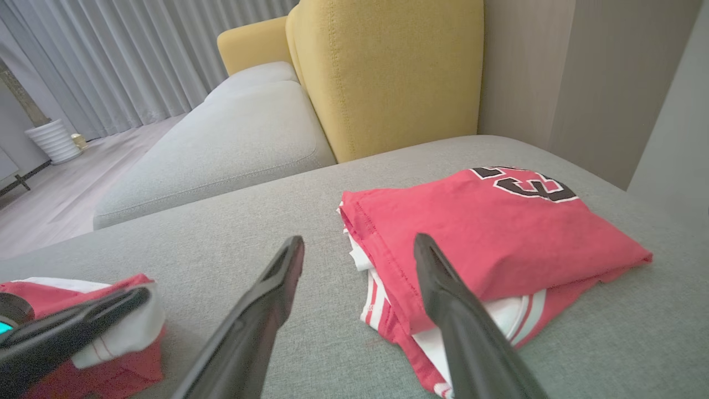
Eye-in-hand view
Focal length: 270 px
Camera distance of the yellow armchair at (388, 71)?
~475 mm
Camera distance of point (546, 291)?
~181 mm
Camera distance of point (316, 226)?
~296 mm
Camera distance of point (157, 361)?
~191 mm
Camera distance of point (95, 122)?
~3121 mm
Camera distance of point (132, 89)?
~3055 mm
